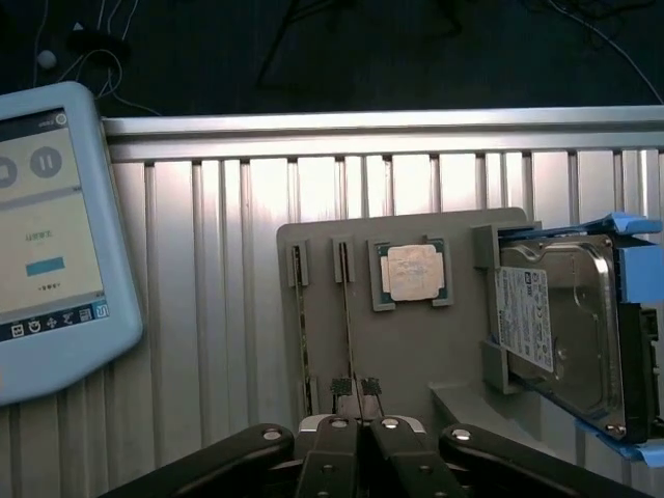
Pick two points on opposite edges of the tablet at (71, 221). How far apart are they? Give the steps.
Real span ≈ 23.0 cm
Opposite edges: (71, 82), (71, 384)
Span in the image = 384 - 82 = 302 px
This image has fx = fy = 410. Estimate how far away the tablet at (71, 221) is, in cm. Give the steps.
Depth = focal length × real span / span in the image = 410 × 23.0 / 302 = 31.2 cm
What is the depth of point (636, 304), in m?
0.191
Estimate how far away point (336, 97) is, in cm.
116.3
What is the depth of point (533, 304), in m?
0.258
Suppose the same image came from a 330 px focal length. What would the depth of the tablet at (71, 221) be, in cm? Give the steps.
Depth = focal length × real span / span in the image = 330 × 23.0 / 302 = 25.1 cm
